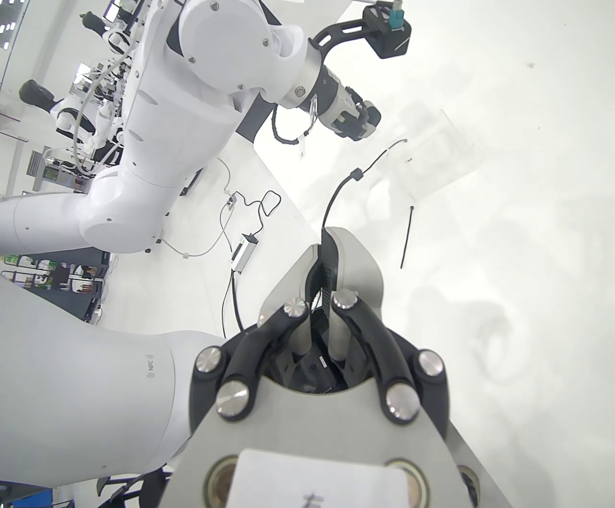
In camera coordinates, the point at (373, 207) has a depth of 39.7 cm.
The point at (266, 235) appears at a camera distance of 157.1 cm.
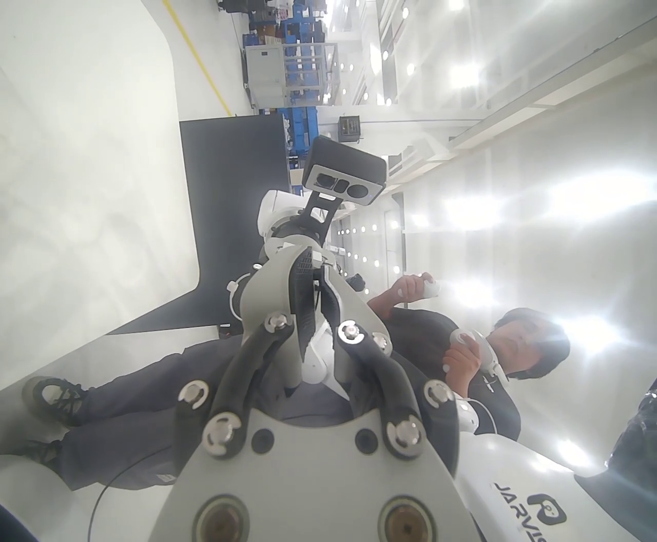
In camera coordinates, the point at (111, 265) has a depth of 33.4 cm.
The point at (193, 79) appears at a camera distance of 231.9 cm.
